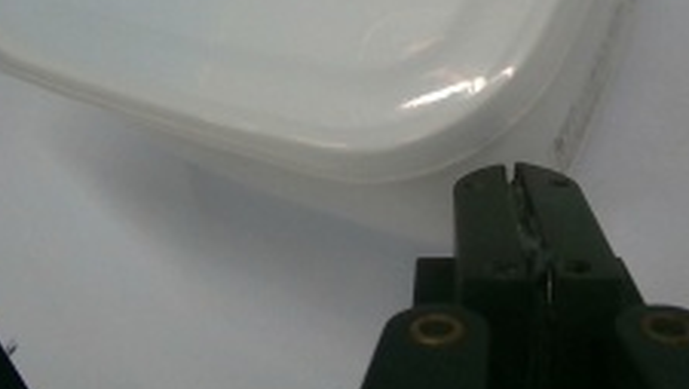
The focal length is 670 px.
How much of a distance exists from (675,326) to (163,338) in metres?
0.137

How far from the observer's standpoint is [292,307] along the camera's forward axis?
16.5 centimetres

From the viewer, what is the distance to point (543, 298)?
0.075 meters

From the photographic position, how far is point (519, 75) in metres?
0.095

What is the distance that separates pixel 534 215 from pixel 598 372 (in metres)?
0.024

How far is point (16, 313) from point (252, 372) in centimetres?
7.6

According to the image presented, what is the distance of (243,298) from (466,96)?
0.096m

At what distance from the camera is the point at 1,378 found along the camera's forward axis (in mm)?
200

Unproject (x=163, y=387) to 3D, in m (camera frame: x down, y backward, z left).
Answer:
(0.047, -0.172, 0.043)

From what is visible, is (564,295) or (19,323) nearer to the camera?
(564,295)

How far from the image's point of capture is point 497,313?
7.6 cm

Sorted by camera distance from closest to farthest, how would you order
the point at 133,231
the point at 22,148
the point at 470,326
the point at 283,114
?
the point at 470,326 < the point at 283,114 < the point at 133,231 < the point at 22,148

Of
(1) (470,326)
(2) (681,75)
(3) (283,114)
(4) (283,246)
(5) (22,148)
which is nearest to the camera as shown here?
(1) (470,326)

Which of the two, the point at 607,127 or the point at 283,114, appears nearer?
the point at 283,114

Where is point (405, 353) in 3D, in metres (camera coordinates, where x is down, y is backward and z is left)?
(0.016, -0.068, -0.006)

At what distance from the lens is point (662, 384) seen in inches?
2.33

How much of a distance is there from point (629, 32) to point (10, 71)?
134 millimetres

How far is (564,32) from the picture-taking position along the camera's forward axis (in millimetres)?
99

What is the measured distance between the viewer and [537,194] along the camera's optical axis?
0.310 feet

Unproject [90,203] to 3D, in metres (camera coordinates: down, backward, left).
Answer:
(0.003, -0.204, 0.071)

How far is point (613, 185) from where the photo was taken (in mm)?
143

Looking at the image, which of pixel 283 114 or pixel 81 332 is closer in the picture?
pixel 283 114
